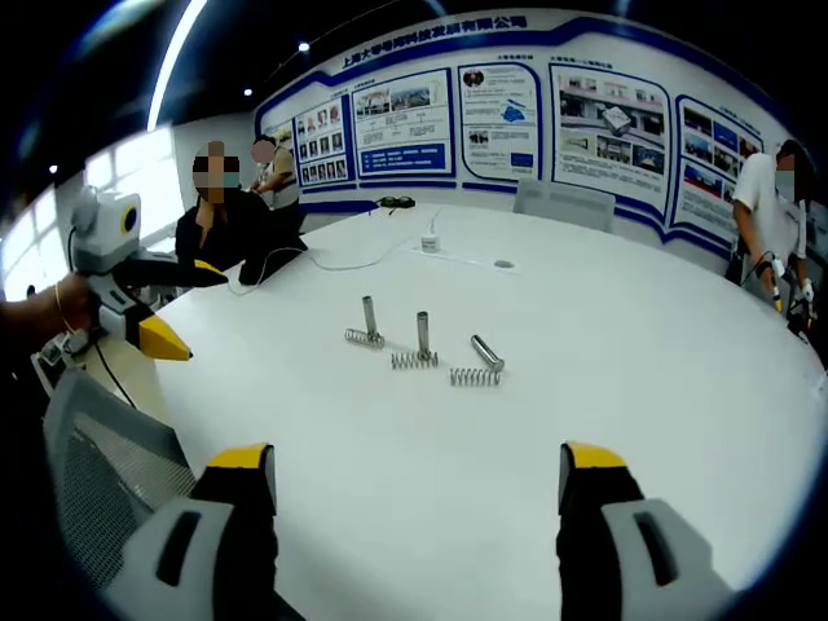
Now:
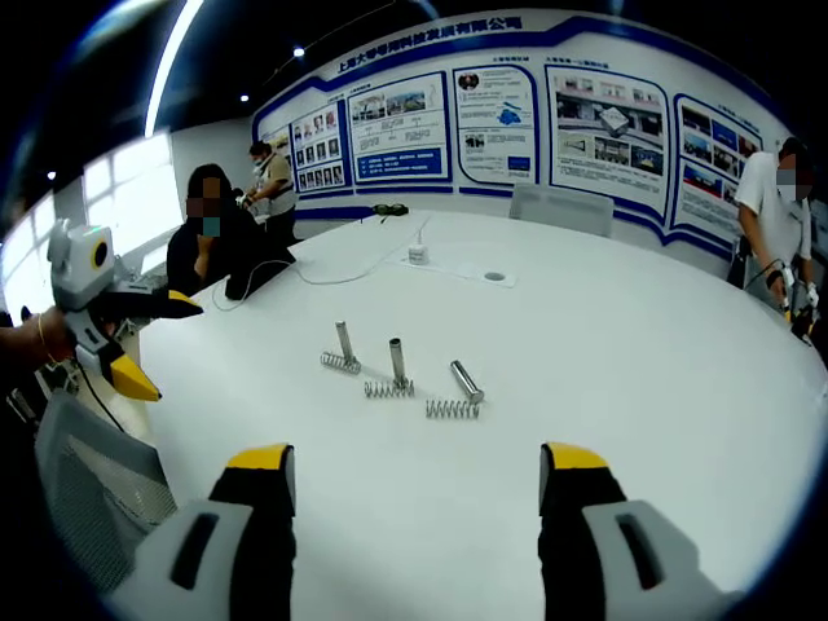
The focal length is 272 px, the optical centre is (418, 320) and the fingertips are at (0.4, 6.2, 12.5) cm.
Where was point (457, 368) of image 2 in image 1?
[477, 342]
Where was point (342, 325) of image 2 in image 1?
[367, 299]
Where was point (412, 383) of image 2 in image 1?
[436, 355]
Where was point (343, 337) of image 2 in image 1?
[368, 312]
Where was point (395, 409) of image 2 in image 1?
[419, 378]
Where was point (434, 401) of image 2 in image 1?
[457, 369]
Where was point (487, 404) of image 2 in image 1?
[507, 374]
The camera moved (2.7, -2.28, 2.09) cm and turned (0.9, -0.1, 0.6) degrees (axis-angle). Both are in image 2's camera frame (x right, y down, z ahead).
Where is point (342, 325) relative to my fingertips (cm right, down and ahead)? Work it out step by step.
In image 1: (367, 299)
Lens distortion: too large to triangulate
Depth: about 29.7 cm
Right of the camera: about -8.6 cm
Down from the camera: about 0.6 cm
From the fingertips = (right, down, depth) - fingertips = (-8.6, 0.6, 29.7) - (0.4, 6.2, 12.5) = (-9.0, -5.6, 17.2) cm
Between the fingers? no
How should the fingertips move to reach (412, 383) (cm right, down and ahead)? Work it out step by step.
In image 1: (436, 355)
Lens distortion: small
Corrected for the turn = (436, 355) rotated by (-0.9, 0.1, -0.6) degrees = (437, 359)
Disparity in x = 437 - 412 = 25 px
Pixels from centre = 437 - 418 = 19 px
Depth = (focal length * move right - pixels from centre * move ahead) / disparity = (272 * 2.7 - 19 * 2.09) / 25 = (734.4 - 39.71) / 25 = 694.69 / 25 = 27.8 cm
Right of the camera: about -0.7 cm
Down from the camera: about 6.6 cm
From the fingertips = (right, down, depth) - fingertips = (-0.7, 6.6, 27.8) - (0.4, 6.2, 12.5) = (-1.1, 0.4, 15.3) cm
Between the fingers? no
